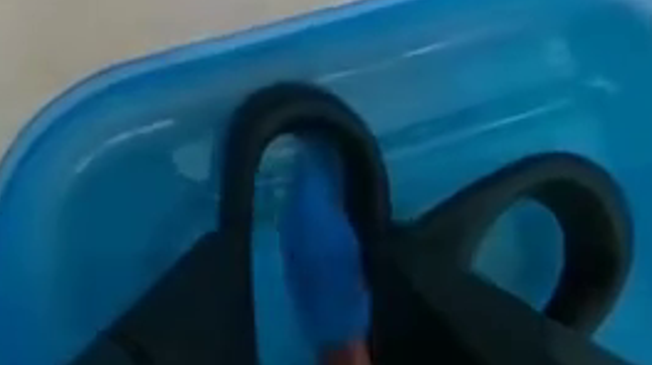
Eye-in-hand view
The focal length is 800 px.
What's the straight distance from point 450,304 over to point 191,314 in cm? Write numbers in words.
Three centimetres.

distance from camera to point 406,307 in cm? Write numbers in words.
Nine centimetres.

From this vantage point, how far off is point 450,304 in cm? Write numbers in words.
Nine centimetres.

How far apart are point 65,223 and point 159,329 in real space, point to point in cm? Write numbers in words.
Four centimetres.

